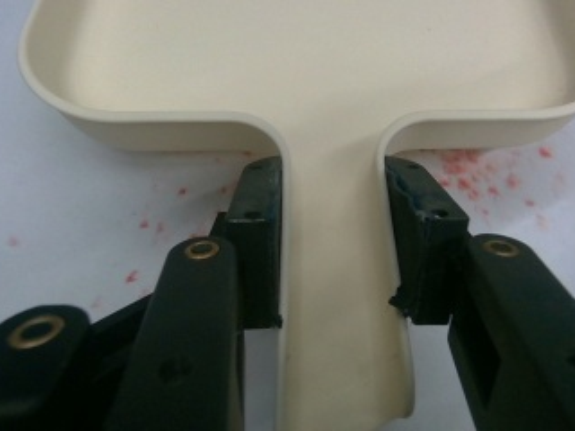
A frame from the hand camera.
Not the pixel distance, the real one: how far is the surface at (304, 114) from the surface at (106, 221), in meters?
Roughly 0.073 m
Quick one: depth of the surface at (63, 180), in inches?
Roughly 5.3 in
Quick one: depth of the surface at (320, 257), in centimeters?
Roughly 10.3 cm
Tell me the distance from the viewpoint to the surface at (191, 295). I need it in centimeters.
Roughly 6.0 cm
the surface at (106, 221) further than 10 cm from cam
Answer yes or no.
Yes
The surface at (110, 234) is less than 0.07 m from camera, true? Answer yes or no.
No
